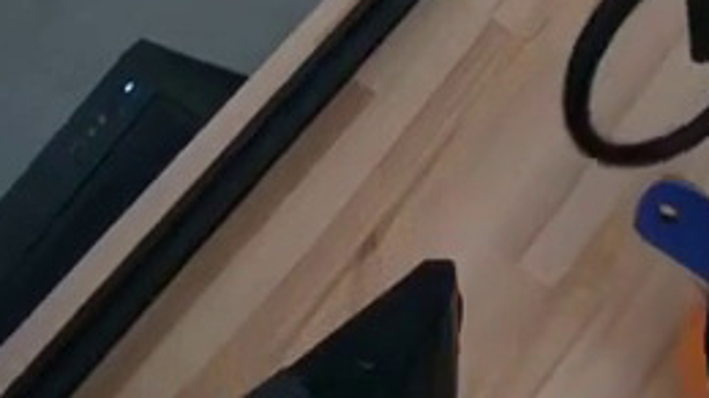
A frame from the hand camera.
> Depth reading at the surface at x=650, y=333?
44.4 cm, roughly.
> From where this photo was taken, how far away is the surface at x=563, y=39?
Somewhere near 48.7 cm.
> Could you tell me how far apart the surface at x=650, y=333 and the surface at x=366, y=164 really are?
Looks like 17.3 cm.
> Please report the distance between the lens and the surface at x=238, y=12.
About 138.4 cm.
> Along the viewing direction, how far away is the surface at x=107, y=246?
Approximately 45.8 cm.
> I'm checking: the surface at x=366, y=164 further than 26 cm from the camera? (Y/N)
Y
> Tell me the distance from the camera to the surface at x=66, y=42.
138.7 cm.
